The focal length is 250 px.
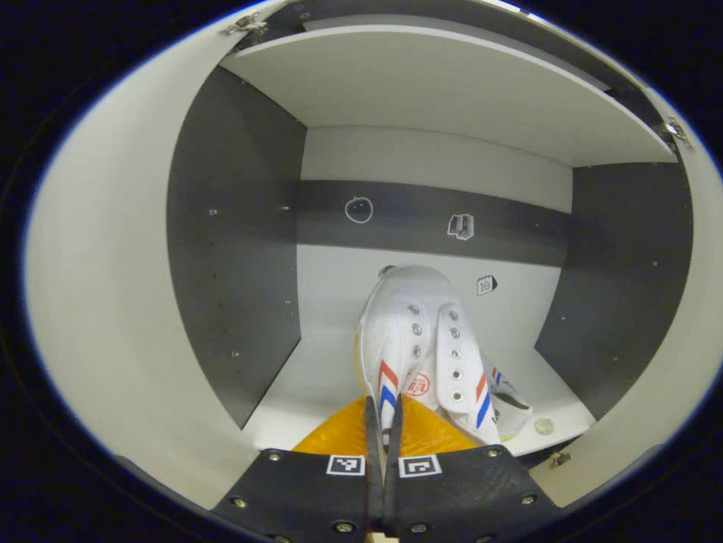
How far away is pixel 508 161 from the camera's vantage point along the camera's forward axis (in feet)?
0.95

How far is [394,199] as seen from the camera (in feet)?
1.07

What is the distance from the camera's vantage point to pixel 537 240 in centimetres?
32.2

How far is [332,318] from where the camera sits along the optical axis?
388 millimetres

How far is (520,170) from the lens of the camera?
293mm

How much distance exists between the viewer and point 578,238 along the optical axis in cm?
27.4

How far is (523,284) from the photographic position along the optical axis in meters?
0.35

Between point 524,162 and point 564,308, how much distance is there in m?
0.29

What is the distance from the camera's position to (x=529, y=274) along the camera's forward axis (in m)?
0.34

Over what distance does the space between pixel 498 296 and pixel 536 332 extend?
0.482 feet

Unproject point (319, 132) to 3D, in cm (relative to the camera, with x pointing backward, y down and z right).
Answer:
(-30.5, -23.9, -6.7)

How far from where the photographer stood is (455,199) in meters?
0.32

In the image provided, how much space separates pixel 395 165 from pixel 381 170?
21mm

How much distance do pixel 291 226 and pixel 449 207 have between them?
0.24 metres

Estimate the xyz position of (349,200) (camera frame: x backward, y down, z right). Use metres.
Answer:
(-0.334, -0.115, -0.018)

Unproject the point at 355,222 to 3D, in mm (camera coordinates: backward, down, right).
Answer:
(-342, -81, -9)

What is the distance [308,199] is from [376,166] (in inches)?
4.47

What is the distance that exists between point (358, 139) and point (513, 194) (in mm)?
259
